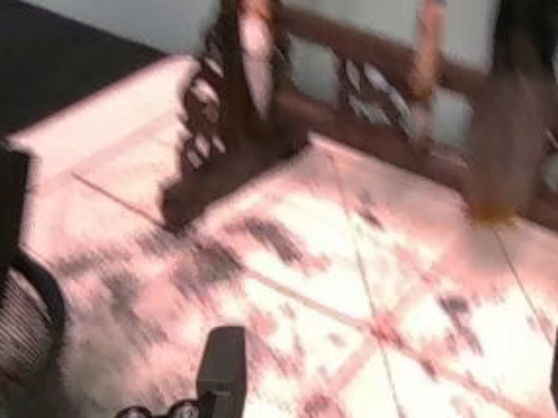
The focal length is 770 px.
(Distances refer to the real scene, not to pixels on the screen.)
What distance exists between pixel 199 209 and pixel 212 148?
30 mm

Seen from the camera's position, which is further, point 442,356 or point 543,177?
point 442,356

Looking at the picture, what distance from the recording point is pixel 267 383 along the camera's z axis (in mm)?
306

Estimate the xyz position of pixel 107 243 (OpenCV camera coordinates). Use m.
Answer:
(-0.080, 0.015, 0.377)

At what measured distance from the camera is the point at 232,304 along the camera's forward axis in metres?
0.34

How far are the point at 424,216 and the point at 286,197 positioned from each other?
0.07m

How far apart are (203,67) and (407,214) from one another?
124 mm

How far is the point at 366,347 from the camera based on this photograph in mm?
318

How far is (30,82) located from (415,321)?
1.014ft

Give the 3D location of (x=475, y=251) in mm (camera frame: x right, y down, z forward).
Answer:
(93, 20, 359)

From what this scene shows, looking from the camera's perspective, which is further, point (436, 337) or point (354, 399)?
point (436, 337)

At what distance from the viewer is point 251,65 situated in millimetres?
337

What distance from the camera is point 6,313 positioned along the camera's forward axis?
0.23 meters

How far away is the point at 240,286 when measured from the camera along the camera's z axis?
0.35 metres

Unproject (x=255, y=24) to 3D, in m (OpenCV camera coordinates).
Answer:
(-0.010, -0.079, 0.324)

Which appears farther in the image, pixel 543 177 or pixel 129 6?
pixel 129 6

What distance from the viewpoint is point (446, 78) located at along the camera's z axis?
0.29 m

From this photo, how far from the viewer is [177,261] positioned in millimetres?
365

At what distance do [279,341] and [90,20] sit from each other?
365mm

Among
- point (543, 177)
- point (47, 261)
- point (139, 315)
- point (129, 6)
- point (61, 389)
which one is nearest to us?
point (61, 389)

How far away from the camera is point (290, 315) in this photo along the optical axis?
1.096 ft

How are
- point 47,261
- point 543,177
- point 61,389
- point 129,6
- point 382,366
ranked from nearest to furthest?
point 61,389
point 543,177
point 382,366
point 47,261
point 129,6

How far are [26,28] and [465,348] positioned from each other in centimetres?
41.8
